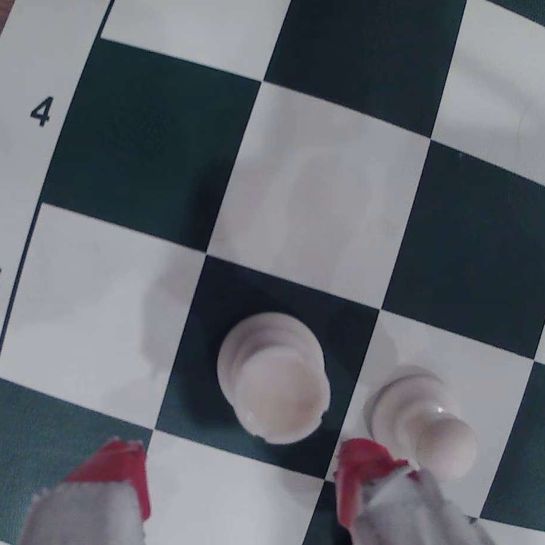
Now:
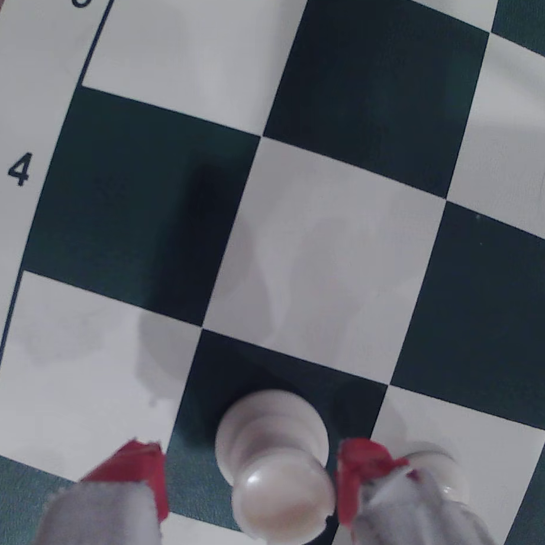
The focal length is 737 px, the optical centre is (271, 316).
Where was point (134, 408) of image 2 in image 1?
[140, 329]
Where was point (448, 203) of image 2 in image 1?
[432, 142]
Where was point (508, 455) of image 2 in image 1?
[495, 382]
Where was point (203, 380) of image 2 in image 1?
[207, 303]
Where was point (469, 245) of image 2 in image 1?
[452, 181]
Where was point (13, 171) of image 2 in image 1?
[35, 113]
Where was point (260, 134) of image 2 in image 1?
[260, 79]
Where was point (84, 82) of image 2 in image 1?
[102, 34]
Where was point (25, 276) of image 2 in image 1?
[43, 207]
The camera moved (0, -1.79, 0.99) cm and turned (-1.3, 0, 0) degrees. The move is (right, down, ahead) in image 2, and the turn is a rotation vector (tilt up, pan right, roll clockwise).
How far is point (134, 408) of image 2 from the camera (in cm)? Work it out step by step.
In image 1: (140, 329)
Lens distortion: small
With the camera's turn undone = (140, 329) rotated by (1.3, 0, 0) degrees = (140, 312)
Parallax in y = 312 − 408 = -96 px
Pixels from centre = 312 − 316 = -4 px
Depth = (focal length × move down − pixels from centre × move ahead) / parallax = (737 × (-1.79) − (-4) × 0.99) / (-96) = (-1319.23 − (-3.96)) / (-96) = -1315.27 / (-96) = 13.7 cm
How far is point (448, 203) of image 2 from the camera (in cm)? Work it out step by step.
In image 1: (432, 142)
Lens distortion: too large to triangulate
Depth ≈ 13.6 cm
